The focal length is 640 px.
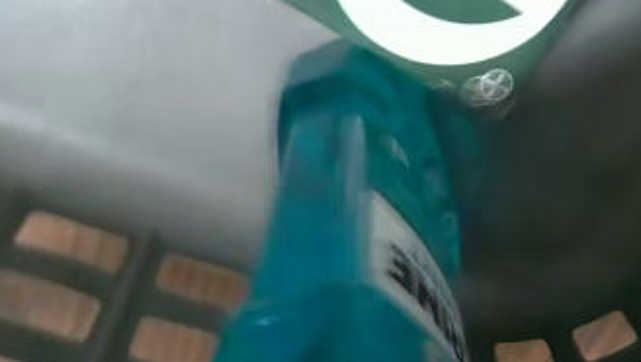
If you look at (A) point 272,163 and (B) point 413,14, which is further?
(A) point 272,163

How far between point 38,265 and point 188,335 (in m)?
0.041

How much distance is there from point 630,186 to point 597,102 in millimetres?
29

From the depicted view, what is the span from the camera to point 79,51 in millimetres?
167

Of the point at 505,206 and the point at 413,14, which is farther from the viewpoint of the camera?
the point at 505,206

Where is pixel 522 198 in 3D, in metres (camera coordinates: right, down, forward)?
(0.060, 0.005, 0.183)

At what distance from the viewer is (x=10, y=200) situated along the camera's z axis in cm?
17.4

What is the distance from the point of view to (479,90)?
6.05 inches

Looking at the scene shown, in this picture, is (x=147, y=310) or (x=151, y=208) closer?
(x=147, y=310)

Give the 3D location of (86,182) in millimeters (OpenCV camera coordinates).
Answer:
(-65, 1, 181)

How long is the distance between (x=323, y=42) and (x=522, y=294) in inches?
3.94

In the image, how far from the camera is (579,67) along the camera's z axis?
0.166 meters

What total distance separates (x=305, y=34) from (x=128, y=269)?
0.077 metres

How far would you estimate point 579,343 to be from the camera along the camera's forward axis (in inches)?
7.47

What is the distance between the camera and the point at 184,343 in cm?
15.9

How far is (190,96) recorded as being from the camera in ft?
0.563

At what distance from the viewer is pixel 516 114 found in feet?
0.563

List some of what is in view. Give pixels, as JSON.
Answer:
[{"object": "teal packet", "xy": [358, 351]}]
